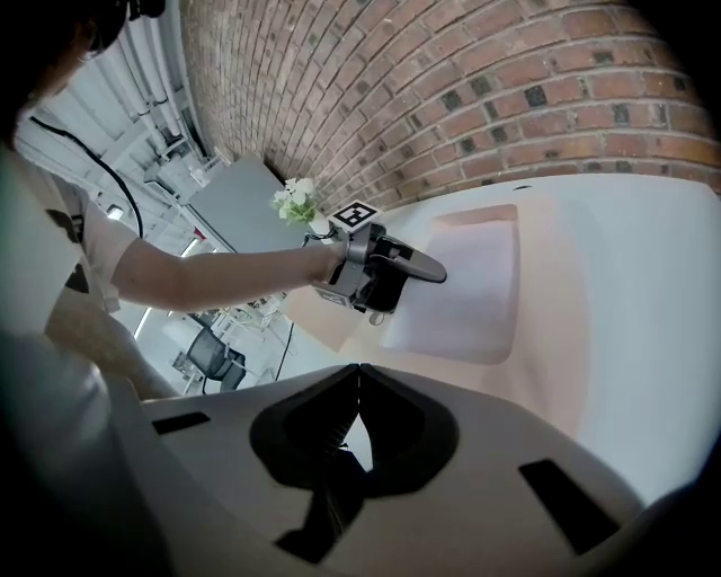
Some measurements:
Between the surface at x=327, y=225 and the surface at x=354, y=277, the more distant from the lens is the surface at x=327, y=225.
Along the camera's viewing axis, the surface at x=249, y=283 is 211mm out.
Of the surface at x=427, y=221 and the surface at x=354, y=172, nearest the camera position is the surface at x=427, y=221.
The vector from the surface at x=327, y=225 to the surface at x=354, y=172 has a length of 273mm.
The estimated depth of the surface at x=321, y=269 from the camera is 241mm.
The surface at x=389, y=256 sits 234mm from the camera.
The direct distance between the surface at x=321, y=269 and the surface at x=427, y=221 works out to 336mm.
